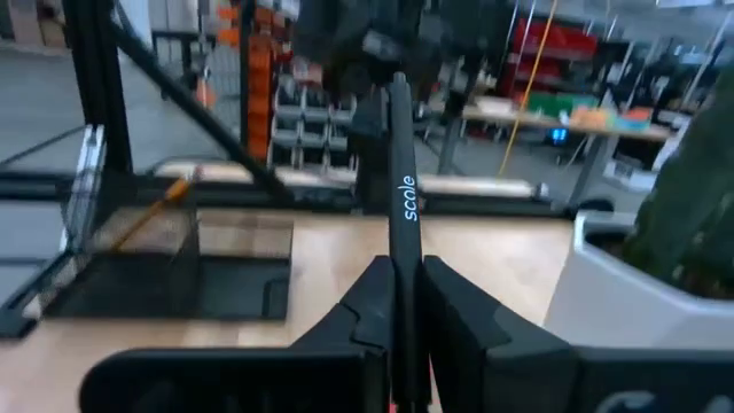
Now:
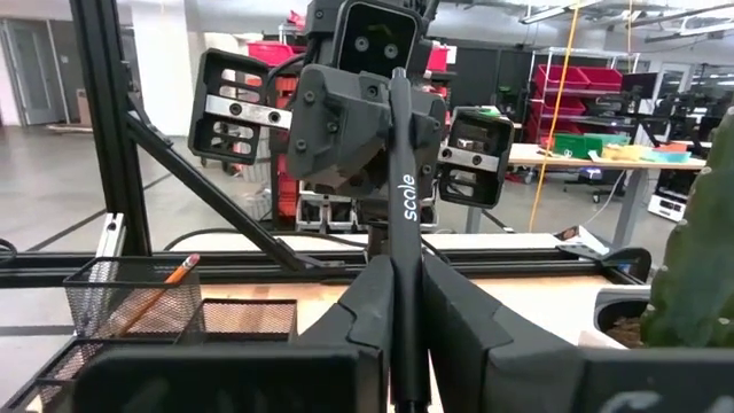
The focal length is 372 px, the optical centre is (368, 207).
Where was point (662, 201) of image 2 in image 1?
[617, 164]
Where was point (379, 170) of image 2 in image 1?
moved
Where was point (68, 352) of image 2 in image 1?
[59, 262]
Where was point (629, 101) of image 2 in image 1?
[599, 67]
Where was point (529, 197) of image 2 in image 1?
[497, 155]
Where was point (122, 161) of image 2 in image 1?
[101, 71]
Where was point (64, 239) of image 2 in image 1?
hidden
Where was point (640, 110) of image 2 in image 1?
[609, 77]
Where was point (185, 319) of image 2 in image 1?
[178, 241]
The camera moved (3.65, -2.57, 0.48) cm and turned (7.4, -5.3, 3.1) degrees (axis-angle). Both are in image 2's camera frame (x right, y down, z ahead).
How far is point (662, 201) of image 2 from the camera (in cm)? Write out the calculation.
Same point in image 1: (617, 164)
Lens distortion: small
Corrected for the turn = (617, 164) rotated by (-7.4, 5.3, -3.1) degrees = (666, 196)
Parallax in y = 196 - 201 = -5 px, too small to triangulate
Depth ≈ 353.6 cm
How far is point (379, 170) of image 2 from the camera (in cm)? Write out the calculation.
Same point in image 1: it moved, so can't triangulate
Depth ≈ 19.7 cm
